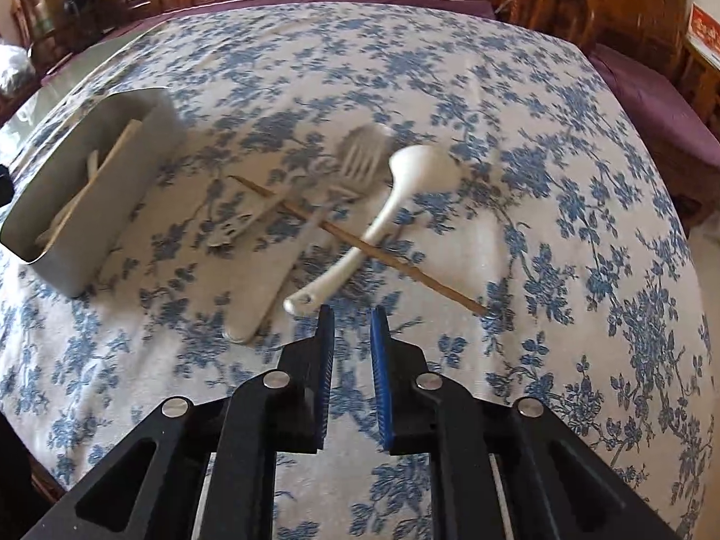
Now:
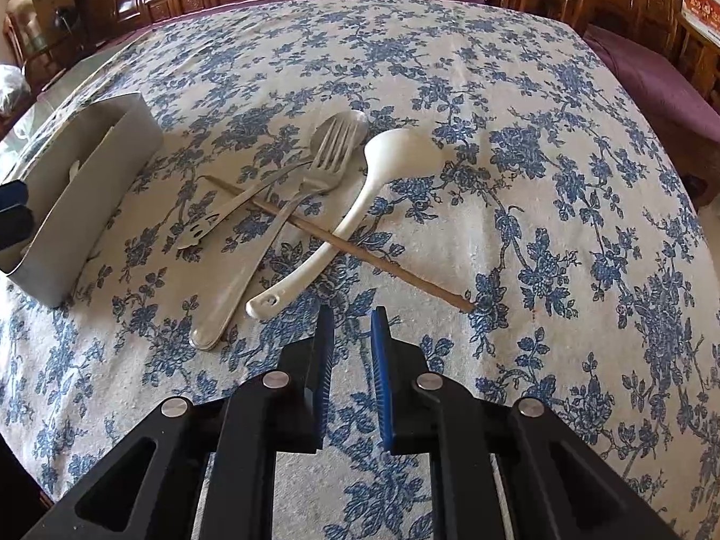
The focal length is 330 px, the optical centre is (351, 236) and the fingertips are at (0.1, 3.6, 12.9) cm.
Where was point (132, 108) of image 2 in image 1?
[159, 104]
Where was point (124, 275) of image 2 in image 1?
[151, 268]
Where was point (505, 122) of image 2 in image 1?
[515, 143]
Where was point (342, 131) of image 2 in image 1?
[368, 143]
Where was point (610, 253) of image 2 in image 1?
[604, 269]
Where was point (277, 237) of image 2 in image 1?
[308, 240]
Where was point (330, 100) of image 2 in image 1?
[353, 110]
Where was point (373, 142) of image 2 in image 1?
[398, 156]
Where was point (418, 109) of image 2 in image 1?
[436, 126]
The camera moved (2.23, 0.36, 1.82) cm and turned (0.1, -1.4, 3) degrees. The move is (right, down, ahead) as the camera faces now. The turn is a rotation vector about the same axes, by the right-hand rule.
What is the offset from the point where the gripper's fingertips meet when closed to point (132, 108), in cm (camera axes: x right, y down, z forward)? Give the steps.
Same point in image 1: (159, 104)
Lens distortion: too large to triangulate
Depth by eye ~ 22.7 cm
Right of the camera ~ -19.2 cm
Down from the camera ~ -11.2 cm
From the fingertips = (right, down, depth) - fingertips = (-19.2, -11.2, 22.7) - (0.1, 3.6, 12.9) = (-19.3, -14.8, 9.8) cm
Would closing now pinch that exact spot? no
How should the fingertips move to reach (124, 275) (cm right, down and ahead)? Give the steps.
Same point in image 1: (151, 268)
Lens distortion: too large to triangulate
Depth by eye ~ 19.1 cm
Right of the camera ~ -16.0 cm
Down from the camera ~ 2.7 cm
From the fingertips = (right, down, depth) - fingertips = (-16.0, 2.7, 19.1) - (0.1, 3.6, 12.9) = (-16.1, -0.9, 6.2) cm
Would closing now pinch that exact spot? no
